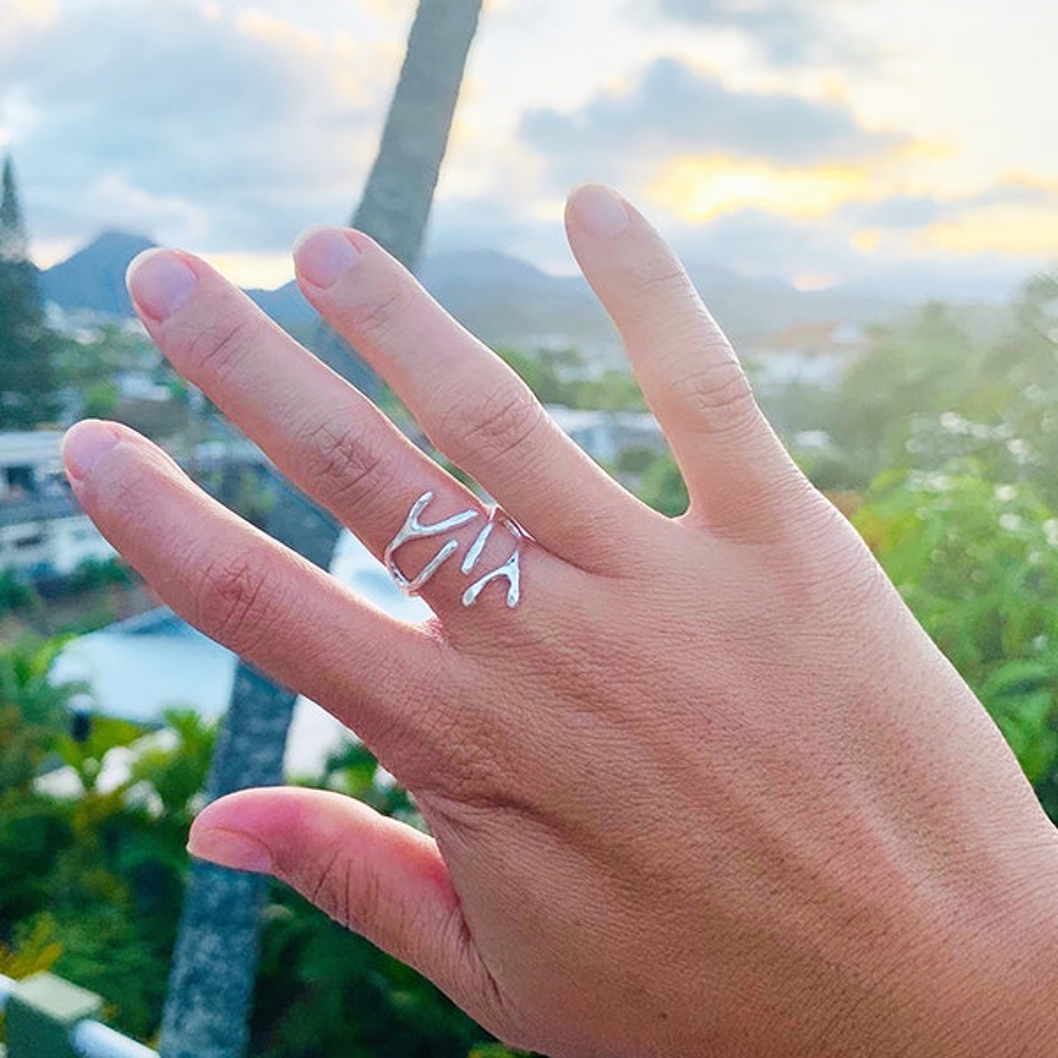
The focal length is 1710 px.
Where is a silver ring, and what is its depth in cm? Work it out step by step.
Position in the image: (454, 545)
Edges: (392, 540), (521, 561)
Size in pixels = √((521 - 392)² + (561 - 540)²) = 131 px
True size ≈ 2.1 cm
Distance = focal length × true size / size in pixels = 1710 × 2.1 / 131 = 27.4 cm
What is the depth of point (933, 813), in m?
0.280
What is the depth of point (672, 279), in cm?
28.9
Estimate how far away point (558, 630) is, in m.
0.275
